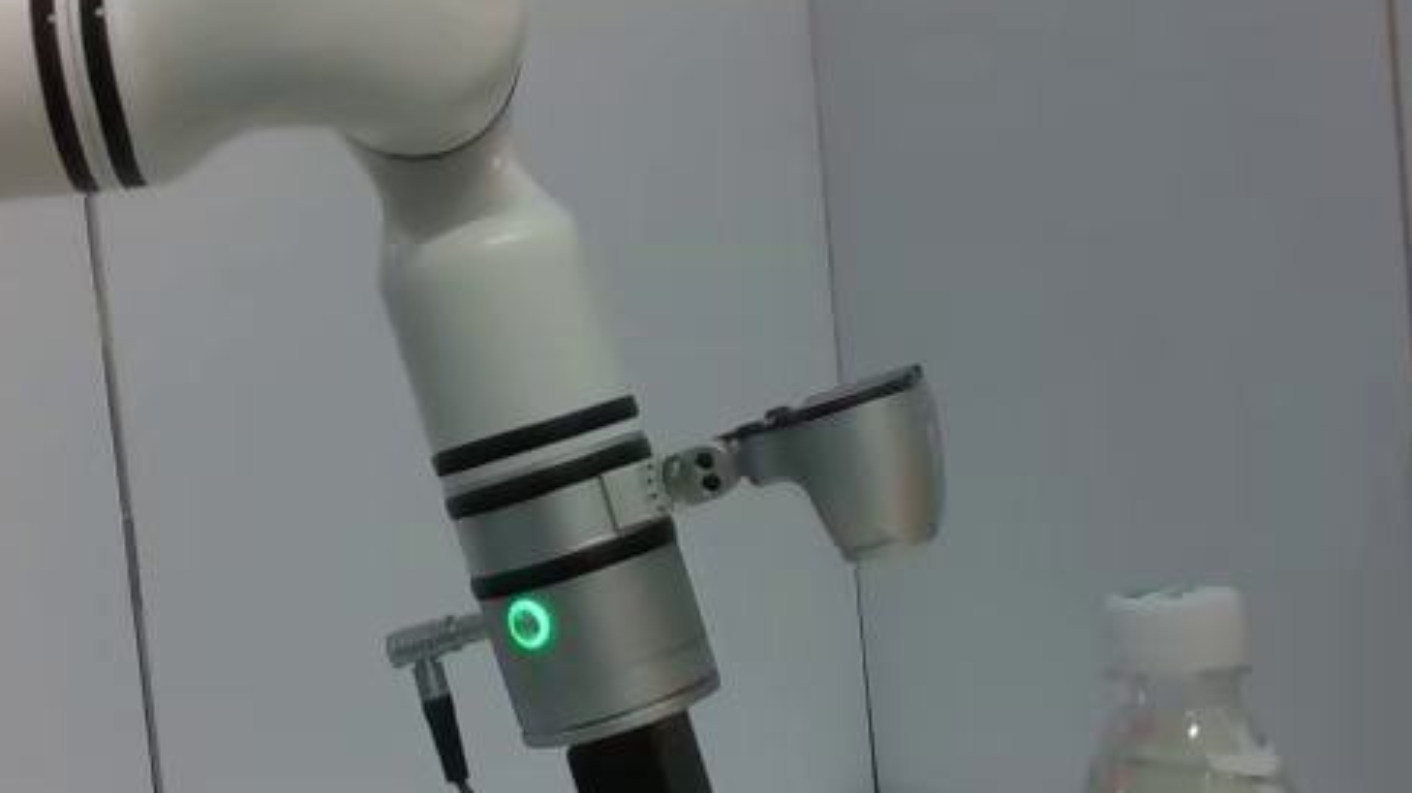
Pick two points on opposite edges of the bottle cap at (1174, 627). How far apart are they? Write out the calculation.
Real size ≈ 2.0 cm
Edges: (1172, 589), (1178, 676)
Apparent size = √((1178 − 1172)² + (676 − 589)²) = 87 px
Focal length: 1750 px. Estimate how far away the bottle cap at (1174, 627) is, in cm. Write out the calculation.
Depth = focal length × real size ÷ apparent size = 1750 × 2.0 ÷ 87 = 40.2 cm
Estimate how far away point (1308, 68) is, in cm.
67.6
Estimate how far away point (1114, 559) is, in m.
0.81
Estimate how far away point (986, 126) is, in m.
0.85
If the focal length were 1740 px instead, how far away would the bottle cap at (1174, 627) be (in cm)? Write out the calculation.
Depth = focal length × real size ÷ apparent size = 1740 × 2.0 ÷ 87 = 40.0 cm
